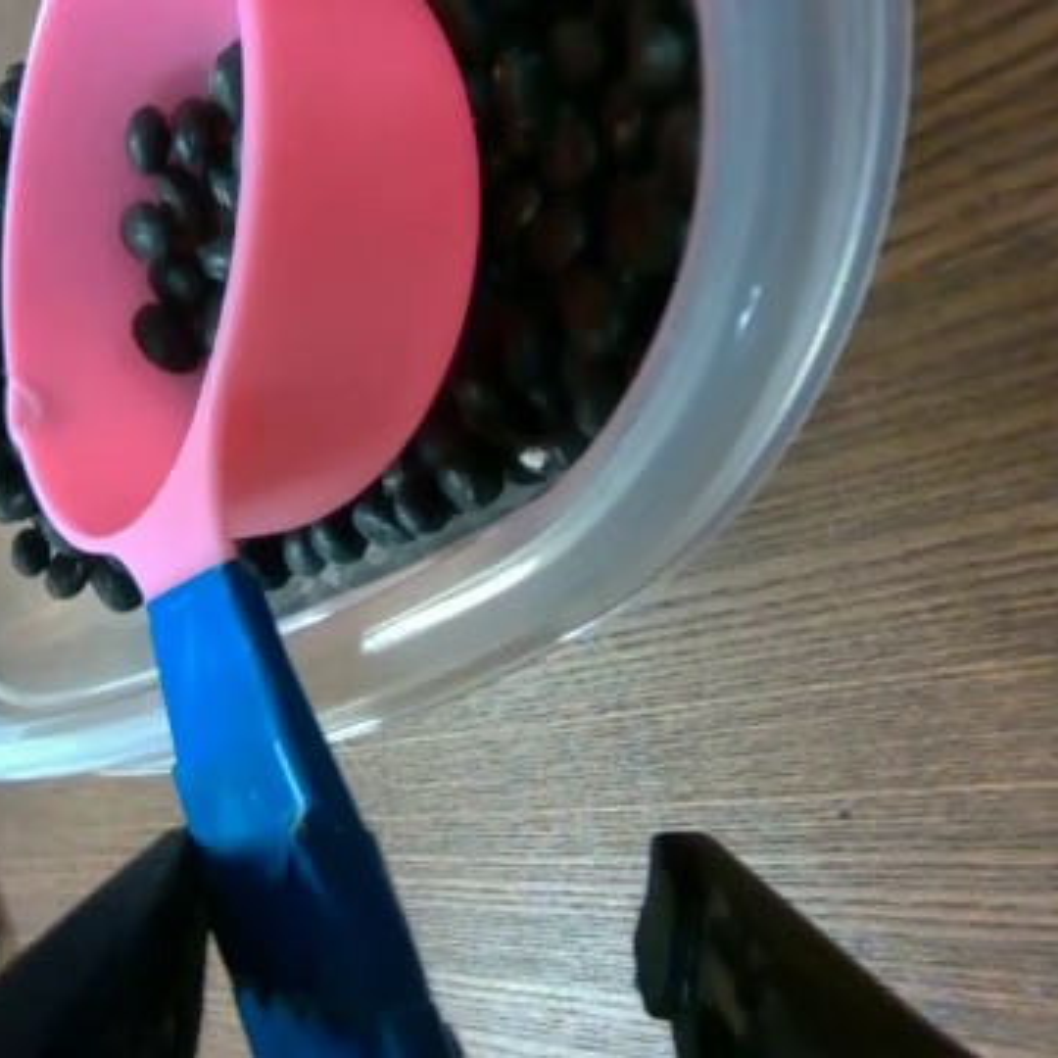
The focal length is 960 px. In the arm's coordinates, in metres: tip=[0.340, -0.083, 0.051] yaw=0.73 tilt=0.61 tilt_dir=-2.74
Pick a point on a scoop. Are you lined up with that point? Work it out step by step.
Scoop: at (351, 265)
Going straight down, the gripper lands at: (440, 876)
Offset right in the picture: about -0.010 m
Offset up in the picture: about 0.059 m
Picture right, in the arm's axes = (cos(yaw), sin(yaw)) = (cos(0.73), sin(0.73)) = (0.745, 0.667)
Picture up, in the arm's axes = (-sin(yaw), cos(yaw)) = (-0.667, 0.745)
Move = offset right * picture right + offset up * picture up = -0.010 * (0.745, 0.667) + 0.059 * (-0.667, 0.745) = (-0.047, 0.037) m
Goal = tip + move = (0.340, -0.083) + (-0.047, 0.037) = (0.293, -0.046) m
Distance to move = sqrt((-0.047)^2 + 0.037^2) = 0.060 m
Lined up (within 0.02 m)? 0.060 >= 0.02, so no
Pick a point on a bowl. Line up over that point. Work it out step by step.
Bowl: at (448, 592)
Going straight down, the gripper lands at: (440, 876)
Offset right in the picture: about 0.004 m
Offset up in the picture: about 0.031 m
Picture right, in the arm's axes = (cos(yaw), sin(yaw)) = (cos(0.73), sin(0.73)) = (0.745, 0.667)
Picture up, in the arm's axes = (-sin(yaw), cos(yaw)) = (-0.667, 0.745)
Move = offset right * picture right + offset up * picture up = 0.004 * (0.745, 0.667) + 0.031 * (-0.667, 0.745) = (-0.018, 0.026) m
Goal = tip + move = (0.340, -0.083) + (-0.018, 0.026) = (0.322, -0.057) m
Distance to move = sqrt((-0.018)^2 + 0.026^2) = 0.032 m
Lined up already (within 0.02 m)? 0.032 >= 0.02, so no
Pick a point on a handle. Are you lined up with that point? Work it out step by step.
Handle: at (307, 915)
Going straight down, the gripper lands at: (440, 876)
Offset right in the picture: about 0.001 m
Offset up in the picture: about 0.009 m (as if seen from straight overhead; perspective puts the point's pixel below the landing spot)
Picture right, in the arm's axes = (cos(yaw), sin(yaw)) = (cos(0.73), sin(0.73)) = (0.745, 0.667)
Picture up, in the arm's axes = (-sin(yaw), cos(yaw)) = (-0.667, 0.745)
Move = offset right * picture right + offset up * picture up = 0.001 * (0.745, 0.667) + 0.009 * (-0.667, 0.745) = (-0.005, 0.007) m
Goal = tip + move = (0.340, -0.083) + (-0.005, 0.007) = (0.335, -0.076) m
Distance to move = sqrt((-0.005)^2 + 0.007^2) = 0.009 m
Lined up (within 0.02 m)? 0.009 < 0.02, so yes
